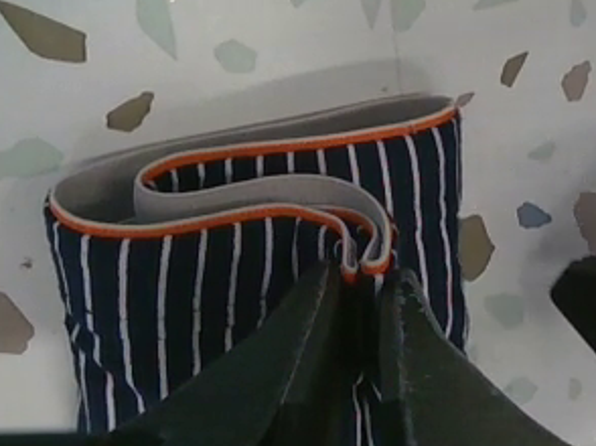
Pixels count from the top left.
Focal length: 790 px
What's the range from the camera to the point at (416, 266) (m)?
0.167
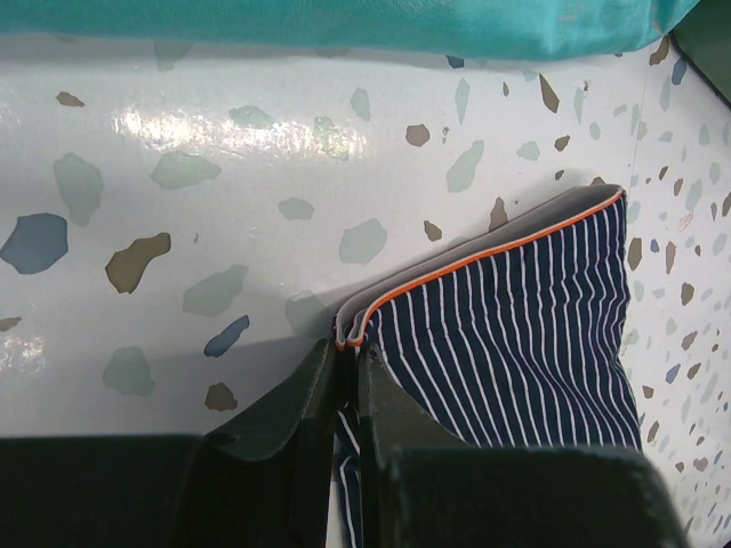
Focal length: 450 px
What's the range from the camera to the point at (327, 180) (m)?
0.143
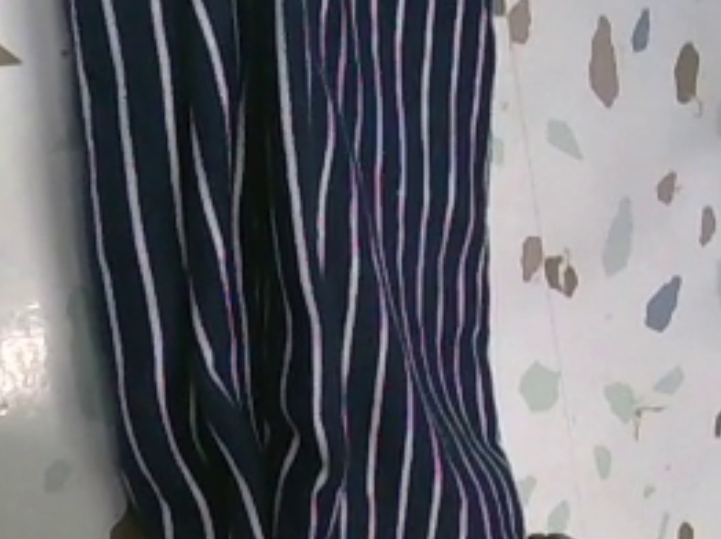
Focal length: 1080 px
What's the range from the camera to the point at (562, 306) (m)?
0.259
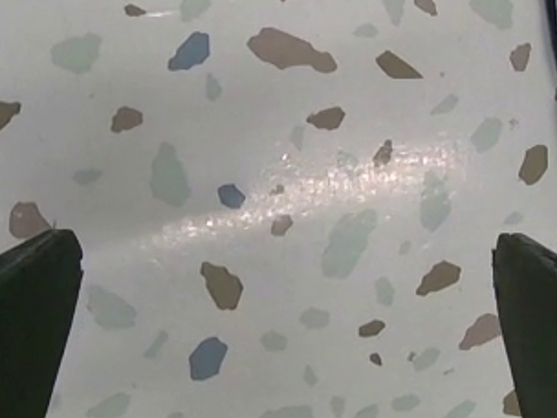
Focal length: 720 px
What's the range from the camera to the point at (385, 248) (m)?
0.261
